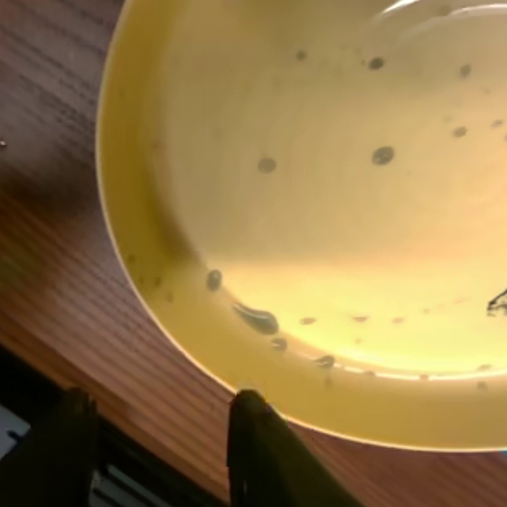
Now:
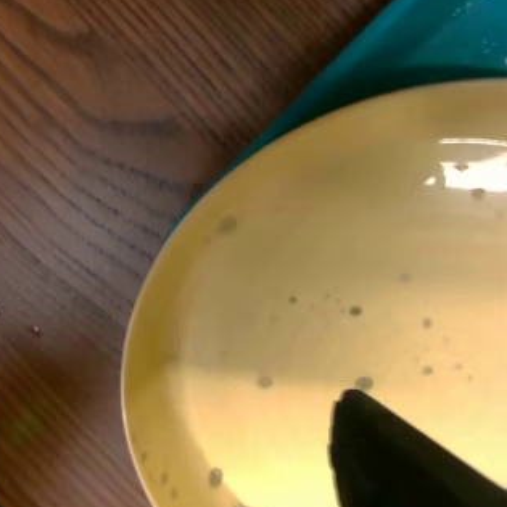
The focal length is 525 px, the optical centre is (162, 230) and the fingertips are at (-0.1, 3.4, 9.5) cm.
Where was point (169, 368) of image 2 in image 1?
[153, 159]
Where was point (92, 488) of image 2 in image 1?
[85, 311]
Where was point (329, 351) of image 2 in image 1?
[343, 119]
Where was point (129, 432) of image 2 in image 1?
[114, 238]
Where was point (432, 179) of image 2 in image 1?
out of view
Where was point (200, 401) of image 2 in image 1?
[193, 194]
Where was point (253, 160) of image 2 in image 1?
out of view
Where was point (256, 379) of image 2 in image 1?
[257, 162]
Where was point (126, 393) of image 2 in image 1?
[105, 194]
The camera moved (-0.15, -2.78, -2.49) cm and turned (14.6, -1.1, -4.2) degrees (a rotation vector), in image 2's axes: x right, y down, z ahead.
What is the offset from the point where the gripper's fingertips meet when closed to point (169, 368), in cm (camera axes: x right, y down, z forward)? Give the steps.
In image 1: (153, 159)
Lens distortion: small
Corrected for the turn = (153, 159) rotated by (-14.6, 1.1, 4.2) degrees = (163, 293)
Parallax in y = 293 - 368 = -75 px
Pixels from centre = 293 - 230 = 63 px
Depth = (focal length × move down - pixels from centre × move ahead) / parallax = (525 × (-2.78) - 63 × (-2.49)) / (-75) = (-1459.5 - (-156.87)) / (-75) = -1302.63 / (-75) = 17.4 cm
Right of the camera = (x - centre x) × depth / focal length = (169 - 162) × 17.4 / 525 = 0.2 cm
Down from the camera = (y - centre y) × depth / focal length = (368 - 230) × 17.4 / 525 = 4.6 cm
Offset = (right, down, depth) - fingertips = (0.2, 4.6, 17.4) - (-0.1, 3.4, 9.5) = (0.3, 1.2, 7.9) cm
Between the fingers? no
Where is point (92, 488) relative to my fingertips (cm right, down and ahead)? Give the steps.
In image 1: (85, 311)
Lens distortion: small
Corrected for the turn = (85, 311) rotated by (-14.6, 1.1, 4.2) degrees = (79, 450)
Parallax in y = 450 - 488 = -38 px
Pixels from centre = 450 - 230 = 220 px
Depth = (focal length × move down - pixels from centre × move ahead) / parallax = (525 × (-2.78) - 220 × (-2.49)) / (-38) = (-1459.5 - (-547.8)) / (-38) = -911.7 / (-38) = 24.0 cm
Right of the camera = (x - centre x) × depth / focal length = (92 - 162) × 24.0 / 525 = -3.2 cm
Down from the camera = (y - centre y) × depth / focal length = (488 - 230) × 24.0 / 525 = 11.8 cm
Offset = (right, down, depth) - fingertips = (-3.2, 11.8, 24.0) - (-0.1, 3.4, 9.5) = (-3.1, 8.4, 14.5) cm
Between the fingers? no
